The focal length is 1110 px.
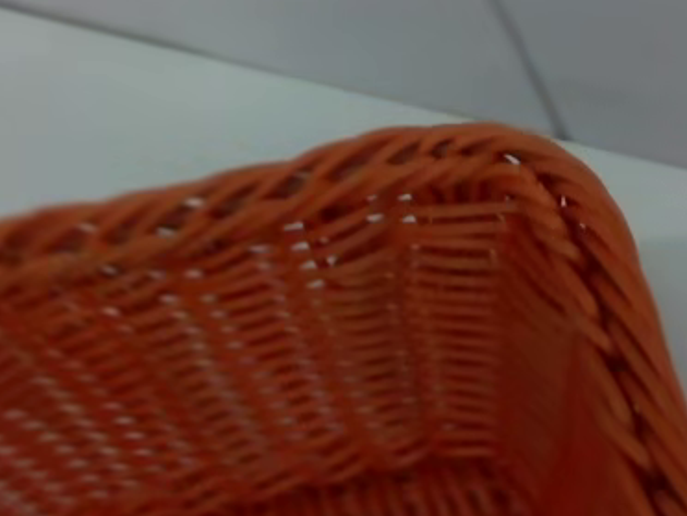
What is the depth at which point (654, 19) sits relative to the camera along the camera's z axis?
0.279 m

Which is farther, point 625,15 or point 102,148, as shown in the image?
point 102,148

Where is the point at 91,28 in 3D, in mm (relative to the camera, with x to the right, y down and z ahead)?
(-115, -105, 522)

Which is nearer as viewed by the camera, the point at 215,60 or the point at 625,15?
the point at 625,15

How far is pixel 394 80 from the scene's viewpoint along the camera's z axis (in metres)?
0.394

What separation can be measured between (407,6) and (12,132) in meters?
0.237

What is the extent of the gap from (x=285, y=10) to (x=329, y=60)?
0.027 meters

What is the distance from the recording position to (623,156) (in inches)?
13.86

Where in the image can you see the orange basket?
[311,389]

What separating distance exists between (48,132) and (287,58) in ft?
0.422

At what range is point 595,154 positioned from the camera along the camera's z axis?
0.357 m

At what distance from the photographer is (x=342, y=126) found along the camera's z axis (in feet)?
1.364

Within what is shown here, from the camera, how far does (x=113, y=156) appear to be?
468 millimetres

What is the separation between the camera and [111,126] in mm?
480

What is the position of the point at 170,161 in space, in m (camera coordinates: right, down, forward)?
(-0.069, -0.038, 0.450)

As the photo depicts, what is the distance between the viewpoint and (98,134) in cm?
48.1

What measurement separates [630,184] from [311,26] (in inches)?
4.97
